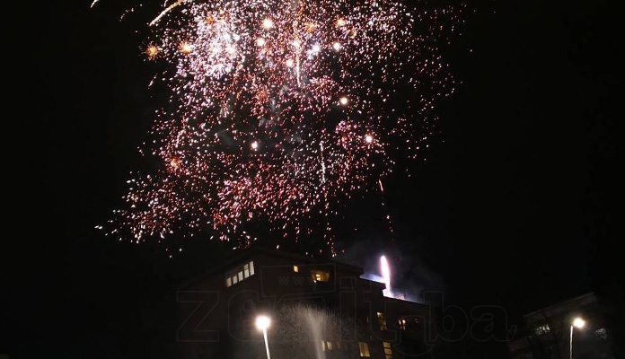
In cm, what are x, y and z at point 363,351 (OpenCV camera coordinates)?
(410, 1391, 4059)

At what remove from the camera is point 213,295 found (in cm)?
3709

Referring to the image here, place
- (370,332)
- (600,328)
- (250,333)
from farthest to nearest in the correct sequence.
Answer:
(600,328)
(370,332)
(250,333)

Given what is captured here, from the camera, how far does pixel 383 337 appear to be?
4366cm

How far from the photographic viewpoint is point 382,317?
146 ft

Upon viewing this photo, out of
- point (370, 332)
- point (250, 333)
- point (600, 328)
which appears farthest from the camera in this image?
point (600, 328)

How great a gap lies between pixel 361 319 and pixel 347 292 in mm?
2538

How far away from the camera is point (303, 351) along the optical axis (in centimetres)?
3469

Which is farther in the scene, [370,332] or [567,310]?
[567,310]

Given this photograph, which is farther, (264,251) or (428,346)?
(428,346)

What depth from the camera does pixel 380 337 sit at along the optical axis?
1703 inches

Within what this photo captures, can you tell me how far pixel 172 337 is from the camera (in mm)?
36688

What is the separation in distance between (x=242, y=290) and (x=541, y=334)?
132 feet

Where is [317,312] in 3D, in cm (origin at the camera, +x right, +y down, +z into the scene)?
(37, 998, 3756)

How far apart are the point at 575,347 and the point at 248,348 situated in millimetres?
41347

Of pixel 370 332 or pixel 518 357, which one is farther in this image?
pixel 518 357

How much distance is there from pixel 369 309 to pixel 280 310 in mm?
11201

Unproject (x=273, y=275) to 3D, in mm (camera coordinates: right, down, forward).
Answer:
(-2765, 6833, 35531)

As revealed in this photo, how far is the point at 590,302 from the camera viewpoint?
58.7m

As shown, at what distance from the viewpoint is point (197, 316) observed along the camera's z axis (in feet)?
122

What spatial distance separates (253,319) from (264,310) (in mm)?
944

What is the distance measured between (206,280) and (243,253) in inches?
182

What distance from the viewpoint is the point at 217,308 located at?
36406 mm
